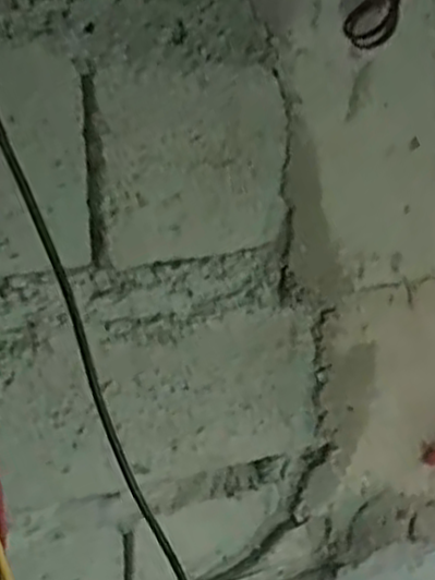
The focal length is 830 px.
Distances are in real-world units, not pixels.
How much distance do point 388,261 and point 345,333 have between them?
4.03 inches

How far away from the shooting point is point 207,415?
93.7 centimetres

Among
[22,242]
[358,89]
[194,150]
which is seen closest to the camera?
[22,242]

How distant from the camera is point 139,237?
85.8 cm

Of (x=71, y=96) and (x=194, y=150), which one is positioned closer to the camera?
(x=71, y=96)

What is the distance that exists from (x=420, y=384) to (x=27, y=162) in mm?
600

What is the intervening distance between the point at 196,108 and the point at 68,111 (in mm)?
131

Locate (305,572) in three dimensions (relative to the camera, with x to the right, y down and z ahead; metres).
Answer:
(0.115, 0.367, 1.039)

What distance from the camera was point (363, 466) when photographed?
1.070 metres

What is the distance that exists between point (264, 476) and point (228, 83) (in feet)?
1.490

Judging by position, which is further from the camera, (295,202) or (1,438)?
(295,202)

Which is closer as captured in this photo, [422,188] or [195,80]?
[195,80]

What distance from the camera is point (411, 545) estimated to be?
43.98 inches

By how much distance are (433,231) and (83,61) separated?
511mm

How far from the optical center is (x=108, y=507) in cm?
88.9

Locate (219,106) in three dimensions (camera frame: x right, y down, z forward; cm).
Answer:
(0.2, -17.8, 87.4)

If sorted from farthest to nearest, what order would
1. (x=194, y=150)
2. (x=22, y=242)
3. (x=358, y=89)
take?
(x=358, y=89)
(x=194, y=150)
(x=22, y=242)

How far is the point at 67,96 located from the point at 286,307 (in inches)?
13.03

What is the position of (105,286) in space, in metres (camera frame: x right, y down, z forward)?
(-0.113, -0.002, 0.851)

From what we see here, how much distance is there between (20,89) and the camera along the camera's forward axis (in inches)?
30.21

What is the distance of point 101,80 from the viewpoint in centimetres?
81.2

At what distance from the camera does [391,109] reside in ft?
3.308

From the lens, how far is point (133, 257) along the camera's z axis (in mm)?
860
